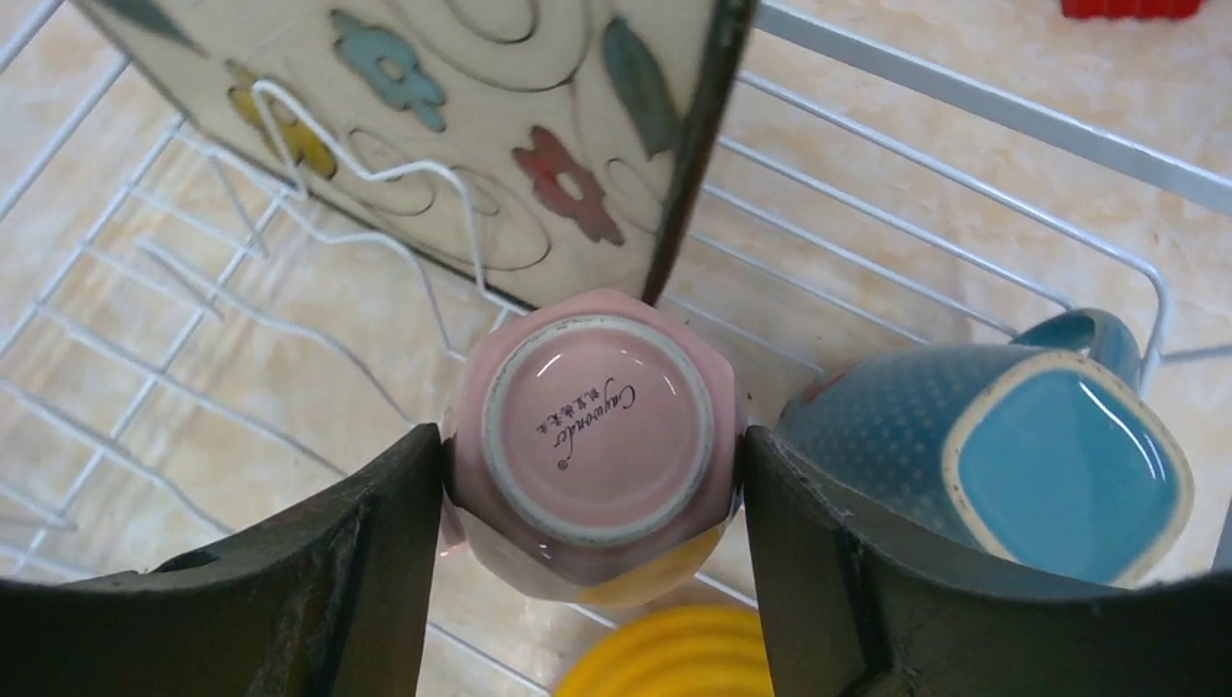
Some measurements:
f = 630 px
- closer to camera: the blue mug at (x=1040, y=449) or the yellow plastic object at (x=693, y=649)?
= blue mug
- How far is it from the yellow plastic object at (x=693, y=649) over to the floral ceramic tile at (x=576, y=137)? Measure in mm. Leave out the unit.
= 162
